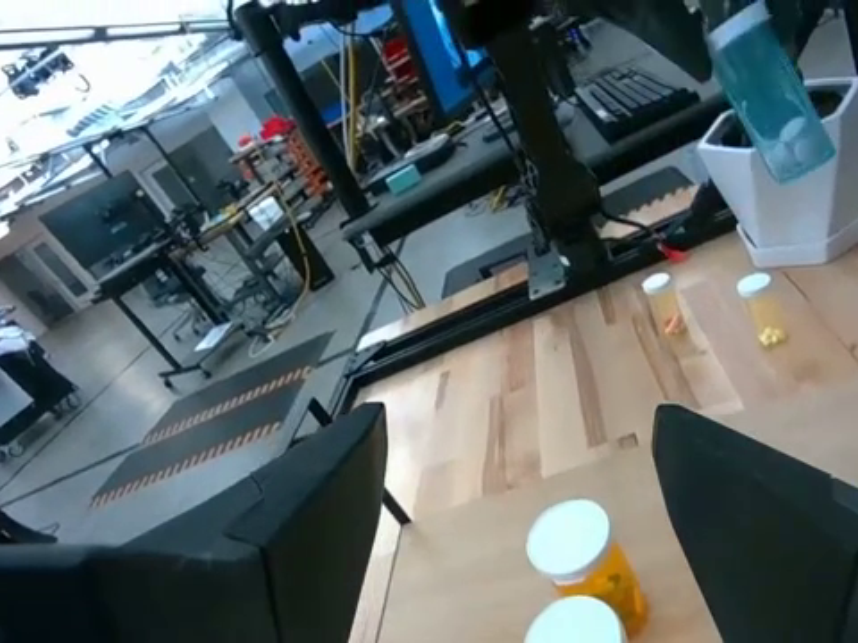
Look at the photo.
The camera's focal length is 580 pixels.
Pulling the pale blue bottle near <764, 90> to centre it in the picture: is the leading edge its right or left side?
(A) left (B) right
(A) left
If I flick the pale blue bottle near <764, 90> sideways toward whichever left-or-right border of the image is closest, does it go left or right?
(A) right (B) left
(A) right
